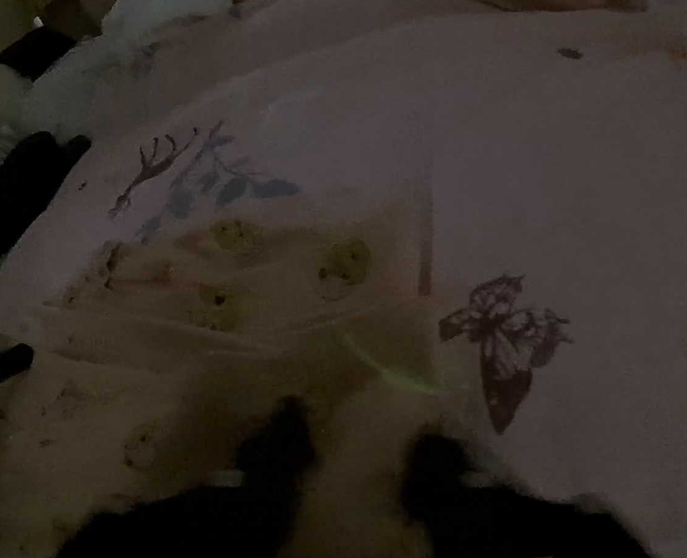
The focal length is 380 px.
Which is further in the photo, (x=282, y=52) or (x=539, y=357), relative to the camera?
(x=282, y=52)

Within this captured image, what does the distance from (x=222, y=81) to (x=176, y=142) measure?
155mm

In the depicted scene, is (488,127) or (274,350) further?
(488,127)

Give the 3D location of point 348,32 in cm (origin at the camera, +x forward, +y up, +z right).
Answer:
(36.9, 28.9, 0.3)

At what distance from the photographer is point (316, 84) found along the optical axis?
1.033 feet

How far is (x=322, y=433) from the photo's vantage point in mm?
119

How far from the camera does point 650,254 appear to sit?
0.377 ft

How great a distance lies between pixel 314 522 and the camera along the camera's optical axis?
0.328 feet

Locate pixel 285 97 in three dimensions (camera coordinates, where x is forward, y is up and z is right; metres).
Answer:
(0.321, 0.172, -0.055)

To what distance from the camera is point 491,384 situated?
0.111 meters

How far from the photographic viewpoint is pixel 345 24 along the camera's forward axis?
0.373 m

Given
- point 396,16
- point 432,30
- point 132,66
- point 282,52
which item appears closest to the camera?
point 432,30

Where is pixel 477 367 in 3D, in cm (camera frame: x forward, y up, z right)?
(11.7, -2.9, 4.5)

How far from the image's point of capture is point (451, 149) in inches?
7.59

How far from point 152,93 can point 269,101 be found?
0.347 m

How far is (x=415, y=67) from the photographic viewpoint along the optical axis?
0.274 meters

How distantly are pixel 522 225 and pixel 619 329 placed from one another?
0.199ft

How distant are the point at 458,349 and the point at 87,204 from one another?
0.438 meters

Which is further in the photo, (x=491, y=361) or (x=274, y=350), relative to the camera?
(x=274, y=350)

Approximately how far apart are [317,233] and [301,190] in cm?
4.4

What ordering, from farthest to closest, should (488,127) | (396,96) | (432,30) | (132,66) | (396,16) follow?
(132,66) → (396,16) → (432,30) → (396,96) → (488,127)

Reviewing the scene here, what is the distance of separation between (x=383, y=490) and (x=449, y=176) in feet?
0.479

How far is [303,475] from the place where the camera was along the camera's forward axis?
4.39 inches
